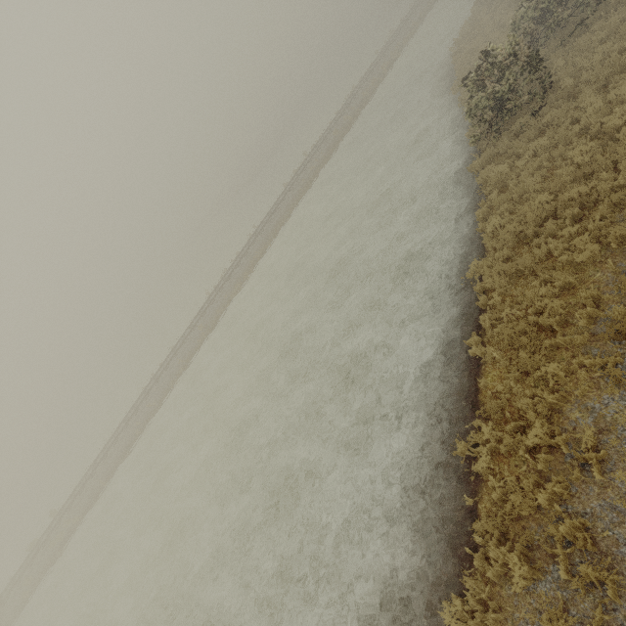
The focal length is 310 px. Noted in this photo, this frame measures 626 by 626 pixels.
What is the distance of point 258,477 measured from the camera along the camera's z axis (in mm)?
12906

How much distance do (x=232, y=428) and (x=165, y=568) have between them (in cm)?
636

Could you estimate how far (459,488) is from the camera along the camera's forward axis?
7.28m

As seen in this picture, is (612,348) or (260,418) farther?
(260,418)

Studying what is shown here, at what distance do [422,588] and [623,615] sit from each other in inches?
135

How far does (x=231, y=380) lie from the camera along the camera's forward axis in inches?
789

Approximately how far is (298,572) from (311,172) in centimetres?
3136

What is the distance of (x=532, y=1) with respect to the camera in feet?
42.8

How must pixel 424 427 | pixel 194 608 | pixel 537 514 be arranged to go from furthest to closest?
pixel 194 608
pixel 424 427
pixel 537 514

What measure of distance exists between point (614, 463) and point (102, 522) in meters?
29.0

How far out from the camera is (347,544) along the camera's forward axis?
340 inches

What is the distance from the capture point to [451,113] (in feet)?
59.8

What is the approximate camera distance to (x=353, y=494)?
9.34 meters

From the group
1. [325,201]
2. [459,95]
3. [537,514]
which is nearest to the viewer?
[537,514]

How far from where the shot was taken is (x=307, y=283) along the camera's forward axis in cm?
1970

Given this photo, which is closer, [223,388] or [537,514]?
[537,514]

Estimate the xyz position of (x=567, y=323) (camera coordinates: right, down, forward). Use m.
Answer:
(6.14, 0.25, 7.55)

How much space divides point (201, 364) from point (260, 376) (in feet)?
34.0

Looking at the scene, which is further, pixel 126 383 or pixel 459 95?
pixel 126 383

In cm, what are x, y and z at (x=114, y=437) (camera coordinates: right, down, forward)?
(-1715, 1080, 2709)

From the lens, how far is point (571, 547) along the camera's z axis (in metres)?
5.38

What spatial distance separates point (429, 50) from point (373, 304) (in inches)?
1137

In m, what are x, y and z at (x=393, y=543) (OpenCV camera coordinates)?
(1.99, 5.69, 7.73)
